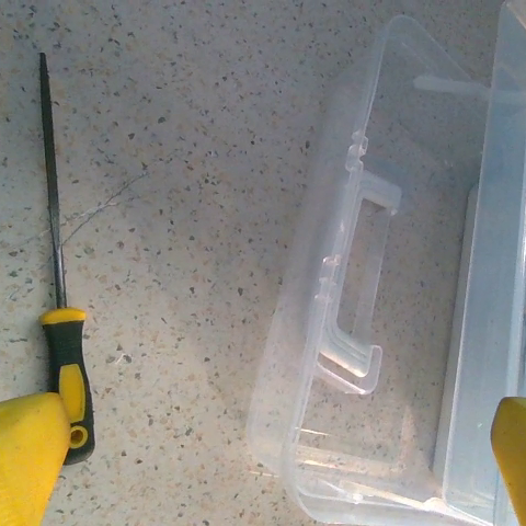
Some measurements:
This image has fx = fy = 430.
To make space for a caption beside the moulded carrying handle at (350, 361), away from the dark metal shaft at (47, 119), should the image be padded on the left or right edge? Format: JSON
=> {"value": "right"}
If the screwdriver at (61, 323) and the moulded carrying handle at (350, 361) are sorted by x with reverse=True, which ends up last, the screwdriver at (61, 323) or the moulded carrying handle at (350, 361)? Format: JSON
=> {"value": "the screwdriver"}
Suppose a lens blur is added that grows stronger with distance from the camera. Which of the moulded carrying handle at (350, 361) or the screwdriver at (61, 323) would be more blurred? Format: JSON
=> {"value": "the moulded carrying handle"}
